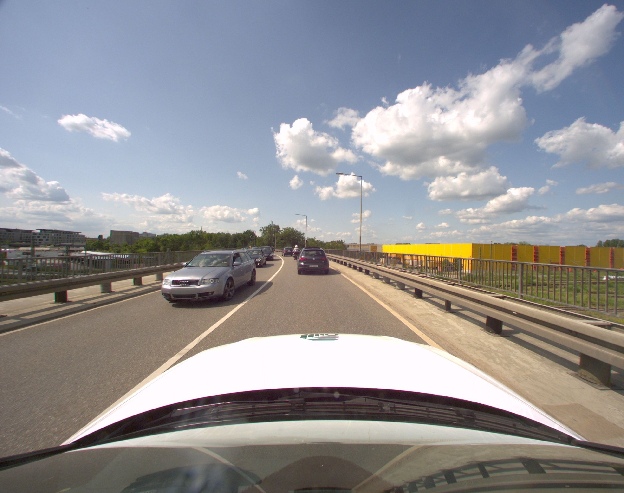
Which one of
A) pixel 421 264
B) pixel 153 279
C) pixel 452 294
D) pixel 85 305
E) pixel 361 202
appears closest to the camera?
pixel 452 294

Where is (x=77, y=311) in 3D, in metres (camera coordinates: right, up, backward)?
(-5.91, -1.63, -5.79)

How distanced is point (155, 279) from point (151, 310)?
17.9 feet

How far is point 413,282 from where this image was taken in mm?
6148

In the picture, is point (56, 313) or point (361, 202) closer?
point (56, 313)

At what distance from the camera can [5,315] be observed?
198 inches

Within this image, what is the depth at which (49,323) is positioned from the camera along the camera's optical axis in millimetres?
4871

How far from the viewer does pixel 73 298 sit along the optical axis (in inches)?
265

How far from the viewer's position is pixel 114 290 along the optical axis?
802 centimetres

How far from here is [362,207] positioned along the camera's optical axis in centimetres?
2366

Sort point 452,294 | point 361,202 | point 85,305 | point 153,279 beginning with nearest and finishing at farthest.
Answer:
point 452,294
point 85,305
point 153,279
point 361,202

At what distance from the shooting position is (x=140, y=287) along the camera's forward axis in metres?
8.71

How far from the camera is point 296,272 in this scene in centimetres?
1420

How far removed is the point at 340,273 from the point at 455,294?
8934 millimetres

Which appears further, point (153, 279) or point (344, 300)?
point (153, 279)

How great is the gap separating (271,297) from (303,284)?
2444 millimetres

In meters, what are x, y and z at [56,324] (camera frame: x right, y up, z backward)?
(-5.46, -1.64, -4.90)

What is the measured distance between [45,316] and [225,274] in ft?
12.5

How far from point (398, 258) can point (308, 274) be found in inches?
226

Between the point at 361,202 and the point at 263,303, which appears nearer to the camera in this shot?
the point at 263,303

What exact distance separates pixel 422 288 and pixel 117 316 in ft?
23.5

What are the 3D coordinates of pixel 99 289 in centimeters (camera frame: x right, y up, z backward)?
(-750, -151, -806)

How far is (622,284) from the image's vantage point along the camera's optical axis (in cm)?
429
